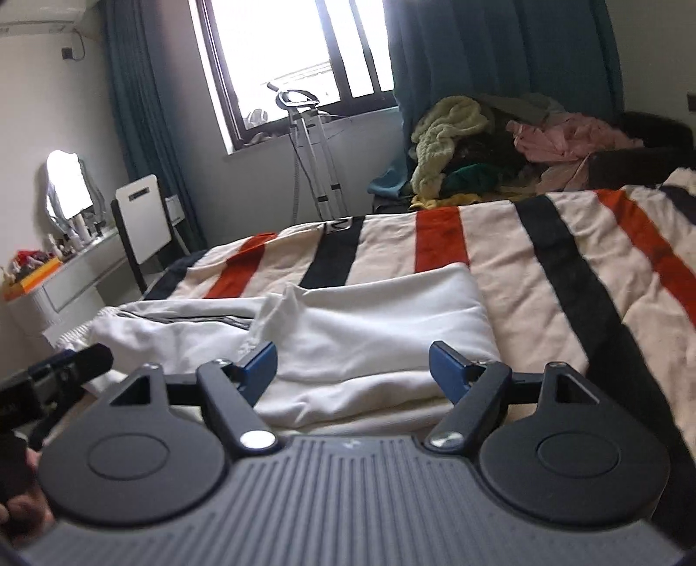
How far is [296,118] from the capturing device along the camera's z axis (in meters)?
1.443

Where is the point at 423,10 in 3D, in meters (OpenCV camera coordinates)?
(0.338, -1.316, 1.210)

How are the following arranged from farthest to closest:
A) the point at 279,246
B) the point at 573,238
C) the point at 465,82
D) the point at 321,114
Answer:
1. the point at 321,114
2. the point at 465,82
3. the point at 279,246
4. the point at 573,238

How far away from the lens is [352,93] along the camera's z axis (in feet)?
5.526

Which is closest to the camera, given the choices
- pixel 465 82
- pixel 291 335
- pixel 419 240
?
pixel 291 335

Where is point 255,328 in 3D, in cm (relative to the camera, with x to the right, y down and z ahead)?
(-14.0, 7.7, 43.4)

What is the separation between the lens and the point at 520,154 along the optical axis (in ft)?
3.781

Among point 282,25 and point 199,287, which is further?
point 282,25

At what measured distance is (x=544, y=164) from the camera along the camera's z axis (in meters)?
1.102

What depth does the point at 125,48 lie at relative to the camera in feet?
4.306

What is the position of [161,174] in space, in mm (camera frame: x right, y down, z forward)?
(-1246, -625, 1743)

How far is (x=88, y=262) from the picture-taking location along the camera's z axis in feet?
3.515

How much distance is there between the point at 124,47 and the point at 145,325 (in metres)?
2.112

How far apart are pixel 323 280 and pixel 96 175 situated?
1.887 m

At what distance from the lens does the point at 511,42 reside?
123.6cm

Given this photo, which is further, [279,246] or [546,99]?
[546,99]

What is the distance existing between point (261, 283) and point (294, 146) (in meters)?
1.198

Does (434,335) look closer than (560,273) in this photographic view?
Yes

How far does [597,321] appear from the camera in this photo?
0.328 m

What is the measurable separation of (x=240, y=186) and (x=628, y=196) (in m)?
1.913

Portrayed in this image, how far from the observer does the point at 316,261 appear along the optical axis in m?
0.643

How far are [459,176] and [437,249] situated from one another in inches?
30.56

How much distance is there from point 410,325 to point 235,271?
1.447 ft
